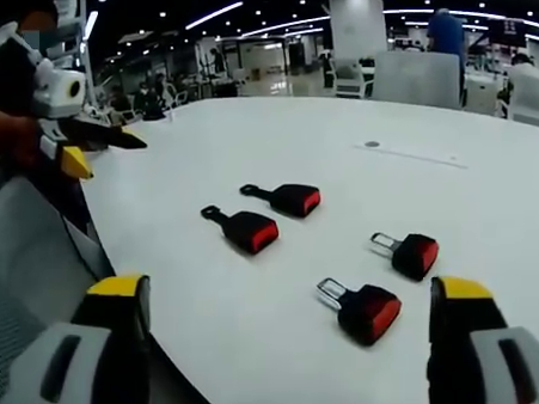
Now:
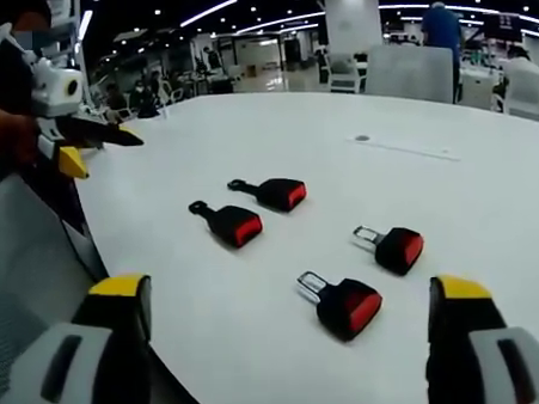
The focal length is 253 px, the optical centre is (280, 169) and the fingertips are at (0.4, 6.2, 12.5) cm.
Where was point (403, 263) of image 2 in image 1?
[420, 269]
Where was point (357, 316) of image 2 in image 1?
[379, 321]
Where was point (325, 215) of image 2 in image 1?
[339, 221]
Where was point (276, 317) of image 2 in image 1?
[295, 323]
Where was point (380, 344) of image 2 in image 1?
[397, 349]
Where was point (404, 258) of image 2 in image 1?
[421, 264]
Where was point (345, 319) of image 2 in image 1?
[366, 325]
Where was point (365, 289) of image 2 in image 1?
[385, 295]
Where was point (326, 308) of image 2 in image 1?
[346, 315]
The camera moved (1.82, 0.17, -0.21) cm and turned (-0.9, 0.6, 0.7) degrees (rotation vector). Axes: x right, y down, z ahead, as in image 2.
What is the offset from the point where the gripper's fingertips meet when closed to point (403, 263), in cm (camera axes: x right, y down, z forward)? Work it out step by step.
In image 1: (420, 269)
Lens distortion: too large to triangulate
Depth by eye ≈ 23.2 cm
Right of the camera ≈ 13.0 cm
Down from the camera ≈ 10.0 cm
Offset = (right, down, depth) - fingertips = (13.0, 10.0, 23.2) - (0.4, 6.2, 12.5) = (12.6, 3.8, 10.7) cm
Would closing now pinch that exact spot? no
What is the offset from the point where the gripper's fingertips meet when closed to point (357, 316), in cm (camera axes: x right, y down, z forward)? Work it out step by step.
In image 1: (379, 321)
Lens distortion: too large to triangulate
Depth by eye ≈ 18.5 cm
Right of the camera ≈ 6.7 cm
Down from the camera ≈ 12.7 cm
Offset = (right, down, depth) - fingertips = (6.7, 12.7, 18.5) - (0.4, 6.2, 12.5) = (6.3, 6.5, 6.0) cm
Would closing now pinch that exact spot? no
